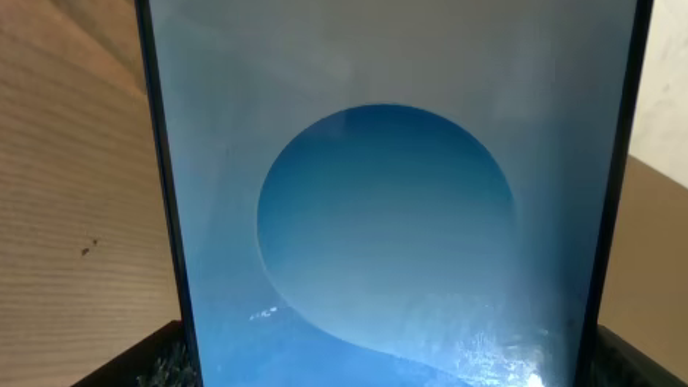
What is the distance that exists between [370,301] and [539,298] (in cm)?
2.9

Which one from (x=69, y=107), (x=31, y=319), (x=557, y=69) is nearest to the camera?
(x=557, y=69)

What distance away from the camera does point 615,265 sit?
75.4 cm

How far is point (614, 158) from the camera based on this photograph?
69 mm

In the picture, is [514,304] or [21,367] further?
[21,367]

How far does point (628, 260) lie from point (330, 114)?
83.5 cm

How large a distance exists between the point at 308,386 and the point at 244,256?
0.095ft

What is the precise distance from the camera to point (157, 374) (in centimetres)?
8.2

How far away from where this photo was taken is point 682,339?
68.7 cm

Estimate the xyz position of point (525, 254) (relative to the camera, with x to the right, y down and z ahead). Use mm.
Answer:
(30, 10, 76)

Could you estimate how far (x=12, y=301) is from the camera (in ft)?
0.74

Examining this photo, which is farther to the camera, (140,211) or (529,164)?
(140,211)

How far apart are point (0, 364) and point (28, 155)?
0.12 m

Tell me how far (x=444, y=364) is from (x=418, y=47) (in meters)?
0.06

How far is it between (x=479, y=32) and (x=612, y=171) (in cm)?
3.0

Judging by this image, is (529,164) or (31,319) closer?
(529,164)

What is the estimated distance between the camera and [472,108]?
7.0 cm

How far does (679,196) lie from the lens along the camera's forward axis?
0.74 m

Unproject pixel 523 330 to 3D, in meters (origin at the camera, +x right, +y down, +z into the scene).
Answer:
(0.032, 0.024, 0.081)

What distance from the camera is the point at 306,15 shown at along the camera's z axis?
6.9cm

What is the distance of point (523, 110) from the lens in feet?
0.23

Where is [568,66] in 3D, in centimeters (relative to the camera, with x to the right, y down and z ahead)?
(3.3, -1.9, 6.6)

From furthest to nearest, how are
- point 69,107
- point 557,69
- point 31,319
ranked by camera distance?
1. point 31,319
2. point 69,107
3. point 557,69
